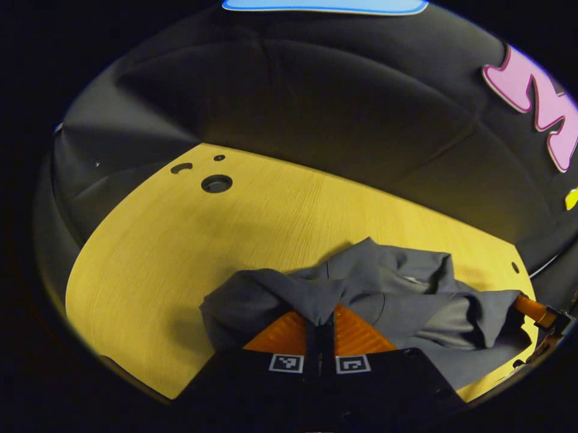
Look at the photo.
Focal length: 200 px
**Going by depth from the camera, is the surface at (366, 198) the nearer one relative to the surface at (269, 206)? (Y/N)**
N

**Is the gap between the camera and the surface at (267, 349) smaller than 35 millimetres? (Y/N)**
N

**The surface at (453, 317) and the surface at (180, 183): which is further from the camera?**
surface at (180, 183)

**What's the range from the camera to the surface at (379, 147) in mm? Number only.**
278

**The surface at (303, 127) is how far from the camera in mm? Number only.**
295

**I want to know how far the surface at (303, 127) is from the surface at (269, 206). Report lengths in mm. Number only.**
159

